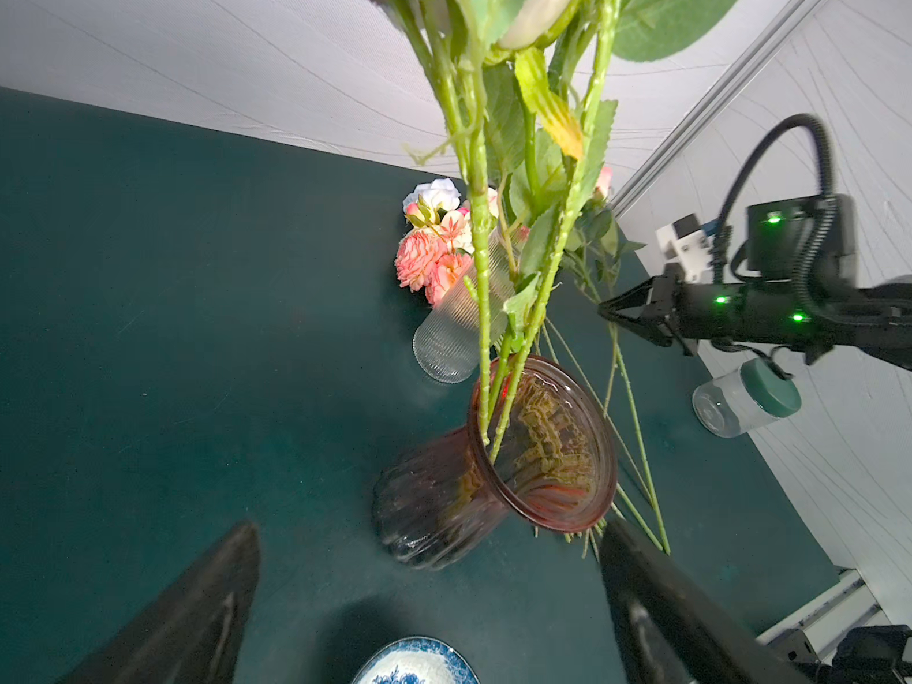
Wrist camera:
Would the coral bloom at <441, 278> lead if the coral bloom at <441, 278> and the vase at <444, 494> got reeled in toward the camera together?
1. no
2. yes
1. no

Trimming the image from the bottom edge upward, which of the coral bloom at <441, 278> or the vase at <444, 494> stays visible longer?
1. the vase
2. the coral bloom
2. the coral bloom

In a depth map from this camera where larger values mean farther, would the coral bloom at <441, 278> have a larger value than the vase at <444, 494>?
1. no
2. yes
2. yes

